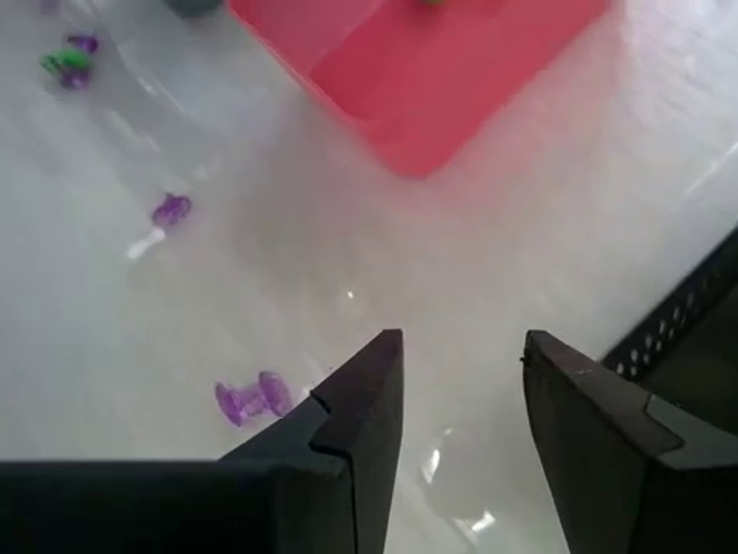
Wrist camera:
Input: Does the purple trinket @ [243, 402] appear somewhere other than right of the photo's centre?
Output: yes
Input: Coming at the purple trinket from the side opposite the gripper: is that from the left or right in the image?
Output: left
